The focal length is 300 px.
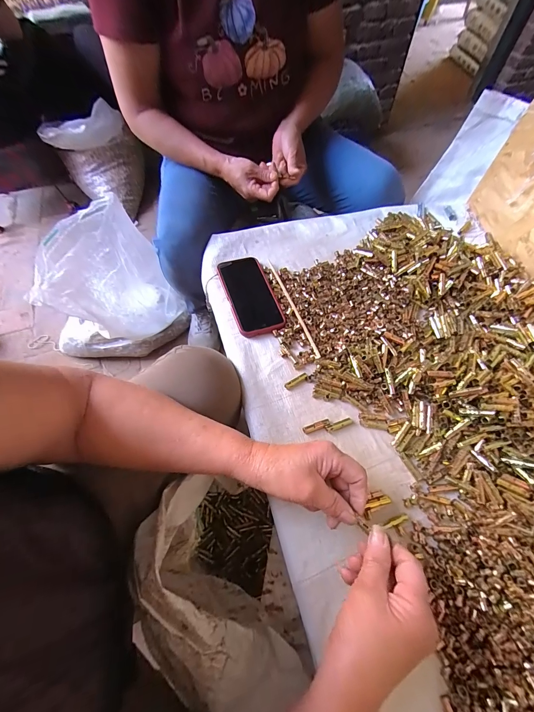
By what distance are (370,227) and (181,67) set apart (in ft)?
1.38

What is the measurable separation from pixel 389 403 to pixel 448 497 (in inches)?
5.38

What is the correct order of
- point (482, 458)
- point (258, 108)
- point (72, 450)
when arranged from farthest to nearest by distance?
point (258, 108), point (482, 458), point (72, 450)

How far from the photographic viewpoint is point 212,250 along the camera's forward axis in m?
0.56

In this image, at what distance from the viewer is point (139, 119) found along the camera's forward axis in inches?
21.78

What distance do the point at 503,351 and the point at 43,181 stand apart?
1326 millimetres

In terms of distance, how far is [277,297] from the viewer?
0.53m

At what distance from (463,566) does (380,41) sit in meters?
1.88

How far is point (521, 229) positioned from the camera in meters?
0.52

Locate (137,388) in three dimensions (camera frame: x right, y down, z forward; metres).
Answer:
(-0.150, 0.038, 0.349)

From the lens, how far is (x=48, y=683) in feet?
0.68

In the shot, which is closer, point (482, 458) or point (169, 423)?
point (169, 423)

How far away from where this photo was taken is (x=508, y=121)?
53.2 cm

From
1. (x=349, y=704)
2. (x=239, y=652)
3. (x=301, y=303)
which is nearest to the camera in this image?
(x=349, y=704)

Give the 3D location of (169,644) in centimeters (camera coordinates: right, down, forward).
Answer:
(-10.9, 32.2, 33.7)

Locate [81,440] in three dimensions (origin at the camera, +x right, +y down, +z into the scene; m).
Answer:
(-0.191, 0.087, 0.310)

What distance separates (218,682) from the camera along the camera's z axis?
1.098ft

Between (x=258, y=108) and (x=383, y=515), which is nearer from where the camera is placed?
(x=383, y=515)

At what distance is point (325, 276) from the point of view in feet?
1.81

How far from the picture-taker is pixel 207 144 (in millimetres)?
593

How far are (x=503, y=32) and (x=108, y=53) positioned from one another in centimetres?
208.9

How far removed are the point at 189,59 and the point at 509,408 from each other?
71.9 cm

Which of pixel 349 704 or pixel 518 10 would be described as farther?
pixel 518 10
